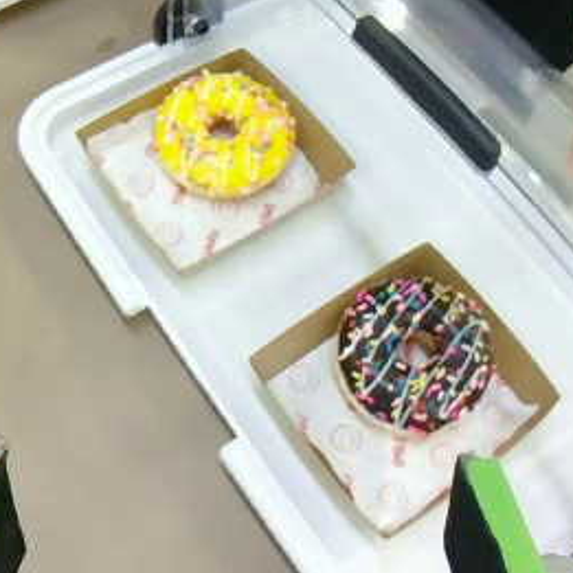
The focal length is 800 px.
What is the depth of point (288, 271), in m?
0.510
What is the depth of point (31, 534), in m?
0.432
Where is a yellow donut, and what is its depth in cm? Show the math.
Position in the image: (227, 135)
Opposite edges: (154, 135), (295, 135)
Size in the image = 295 - 154 = 141 px
True size ≈ 9.4 cm
Distance from the camera = focal length · true size / size in the image = 800 · 9.4 / 141 = 53.3 cm
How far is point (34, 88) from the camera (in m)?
0.582
